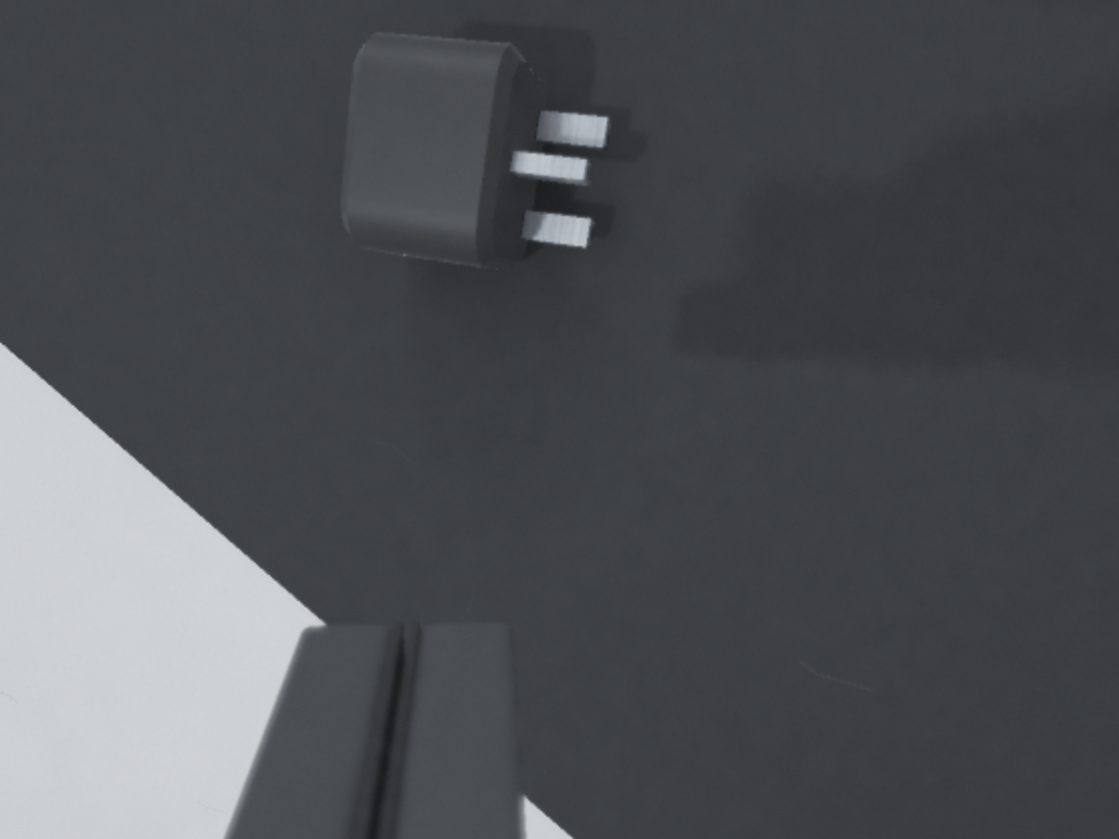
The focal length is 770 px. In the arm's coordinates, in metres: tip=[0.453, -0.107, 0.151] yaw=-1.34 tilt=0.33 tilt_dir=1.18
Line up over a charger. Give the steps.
Charger: at (456, 152)
Where the gripper would land: (568, 473)
Offset right in the image ≈ -0.017 m
Offset up in the image ≈ 0.075 m
Image right, in the arm's axes = (cos(yaw), sin(yaw)) = (cos(-1.34), sin(-1.34)) = (0.229, -0.973)
Image up, in the arm's axes = (-sin(yaw), cos(yaw)) = (0.973, 0.229)
Move = offset right × image right + offset up × image up = -0.017 × (0.229, -0.973) + 0.075 × (0.973, 0.229) = (0.069, 0.034) m
New position = tip + move = (0.453, -0.107) + (0.069, 0.034) = (0.522, -0.073) m
Distance to move = √(0.069² + 0.034²) = 0.077 m
Lined up before moving (within 0.02 m)? 0.077 ≥ 0.02, so no
